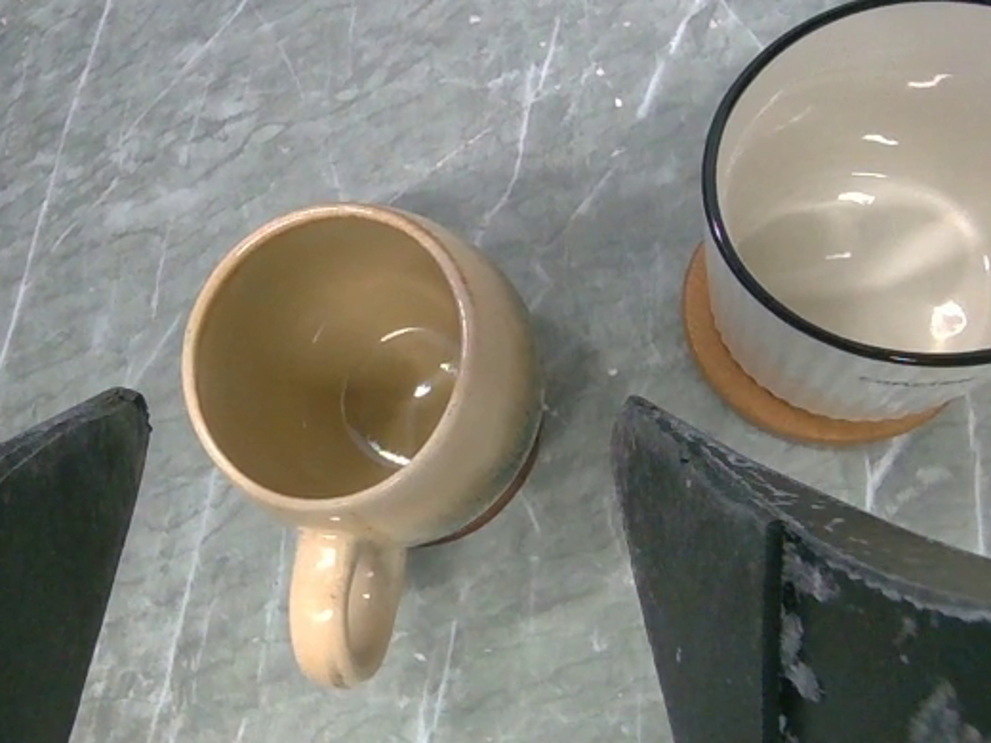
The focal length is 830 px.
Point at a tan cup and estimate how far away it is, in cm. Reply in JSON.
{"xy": [361, 362], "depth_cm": 29.5}
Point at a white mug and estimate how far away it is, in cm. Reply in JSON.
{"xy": [951, 162], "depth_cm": 22.9}
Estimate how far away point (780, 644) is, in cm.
8.2
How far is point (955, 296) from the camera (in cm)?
23.7
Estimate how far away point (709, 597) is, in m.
0.101
